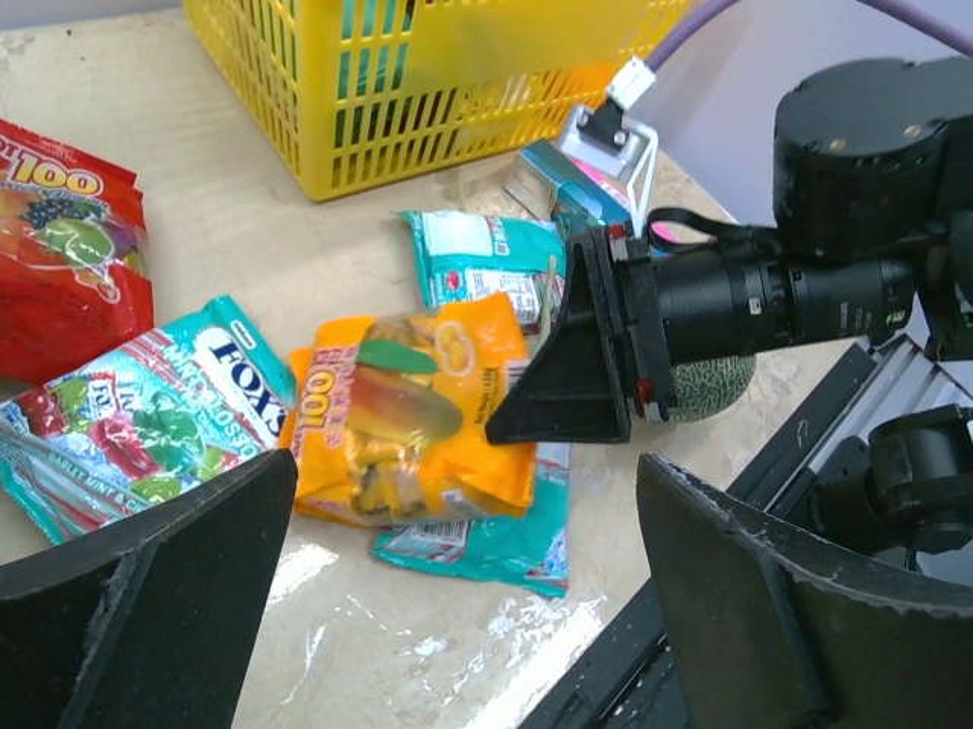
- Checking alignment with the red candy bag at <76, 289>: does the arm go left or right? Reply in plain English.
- Left.
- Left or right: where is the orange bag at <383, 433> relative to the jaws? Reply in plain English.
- From what I can see, left.
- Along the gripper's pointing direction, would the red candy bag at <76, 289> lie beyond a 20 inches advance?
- No.
